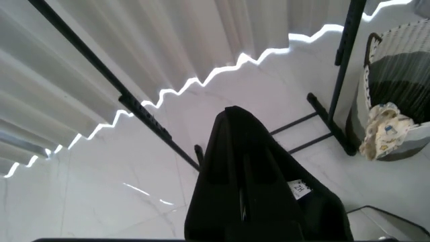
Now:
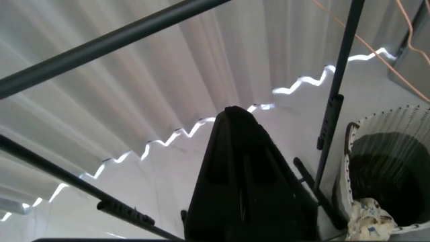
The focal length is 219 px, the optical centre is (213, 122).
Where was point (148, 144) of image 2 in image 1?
[162, 93]
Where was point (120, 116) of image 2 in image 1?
[133, 57]
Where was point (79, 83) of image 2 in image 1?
[92, 13]
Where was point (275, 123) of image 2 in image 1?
[288, 64]
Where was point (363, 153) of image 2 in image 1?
[382, 80]
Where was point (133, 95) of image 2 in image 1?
[145, 32]
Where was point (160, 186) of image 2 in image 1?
[175, 128]
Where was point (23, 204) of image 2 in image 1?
[46, 150]
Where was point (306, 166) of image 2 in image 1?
[320, 100]
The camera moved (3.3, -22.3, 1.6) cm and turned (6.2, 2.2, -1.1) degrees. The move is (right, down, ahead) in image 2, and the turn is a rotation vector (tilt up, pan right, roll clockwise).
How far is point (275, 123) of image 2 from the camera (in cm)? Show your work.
Same point in image 1: (288, 64)
Lens distortion: small
With the camera's turn undone = (288, 64) rotated by (-6.2, -2.2, 1.1) degrees = (278, 91)
Parallax in y = 91 - 123 = -32 px
Pixels from centre = 91 - 122 = -31 px
Depth = (focal length · move down - pixels from centre · move ahead) / parallax = (219 · (-22.3) - (-31) · 1.6) / (-32) = (-4883.7 - (-49.6)) / (-32) = -4834.1 / (-32) = 151.1 cm
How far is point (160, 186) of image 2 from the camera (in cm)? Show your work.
Same point in image 1: (175, 128)
Lens distortion: small
With the camera's turn undone = (175, 128) rotated by (-6.2, -2.2, 1.1) degrees = (166, 151)
Parallax in y = 151 - 186 = -35 px
Pixels from centre = 151 - 122 = 29 px
Depth = (focal length · move down - pixels from centre · move ahead) / parallax = (219 · (-22.3) - 29 · 1.6) / (-35) = (-4883.7 - 46.4) / (-35) = -4930.1 / (-35) = 140.9 cm
